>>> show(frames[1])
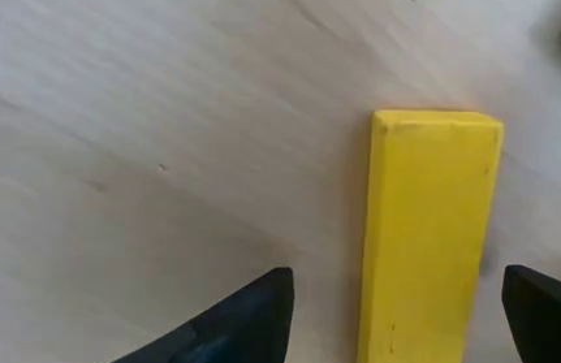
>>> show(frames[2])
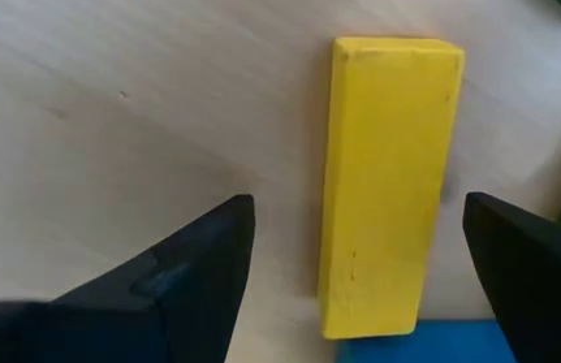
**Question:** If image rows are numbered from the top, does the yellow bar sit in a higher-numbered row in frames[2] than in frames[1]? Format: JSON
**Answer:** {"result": "no"}

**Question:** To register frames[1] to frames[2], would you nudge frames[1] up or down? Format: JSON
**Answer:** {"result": "up"}

